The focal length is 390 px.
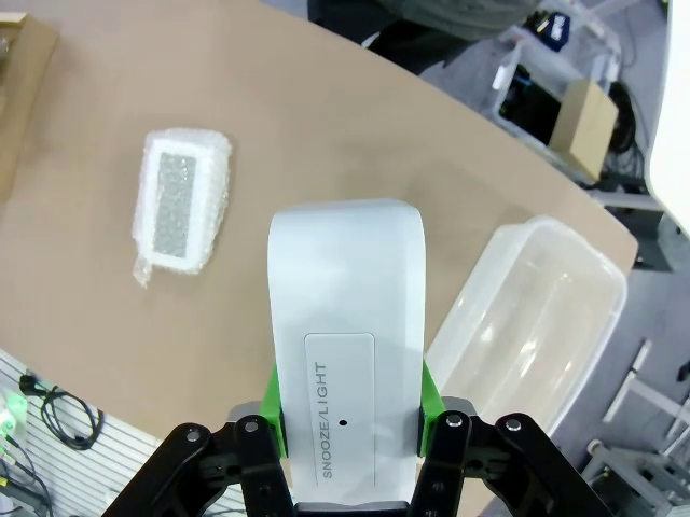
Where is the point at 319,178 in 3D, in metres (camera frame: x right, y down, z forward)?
(-0.031, -0.105, 0.453)

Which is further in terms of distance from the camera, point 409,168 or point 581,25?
point 581,25

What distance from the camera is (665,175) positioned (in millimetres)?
521

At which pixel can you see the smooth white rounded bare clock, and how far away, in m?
(346, 312), 0.113 m

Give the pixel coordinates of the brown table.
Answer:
[323, 130]

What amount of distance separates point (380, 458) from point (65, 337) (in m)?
0.515

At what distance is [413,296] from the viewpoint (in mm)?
113

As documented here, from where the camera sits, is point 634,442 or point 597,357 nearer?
point 597,357

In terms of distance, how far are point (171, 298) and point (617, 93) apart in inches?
75.09

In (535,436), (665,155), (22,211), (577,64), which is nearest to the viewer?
(535,436)

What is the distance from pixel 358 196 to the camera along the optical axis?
0.464 meters

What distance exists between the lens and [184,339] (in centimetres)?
47.0

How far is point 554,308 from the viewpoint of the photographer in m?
0.529

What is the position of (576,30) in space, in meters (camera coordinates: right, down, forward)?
(1.047, -1.078, 1.333)

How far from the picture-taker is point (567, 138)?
1.206 m

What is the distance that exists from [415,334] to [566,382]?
1.540 feet

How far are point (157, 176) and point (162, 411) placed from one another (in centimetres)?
32.7

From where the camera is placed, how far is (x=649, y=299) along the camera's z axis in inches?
64.86

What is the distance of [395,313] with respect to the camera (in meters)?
0.114
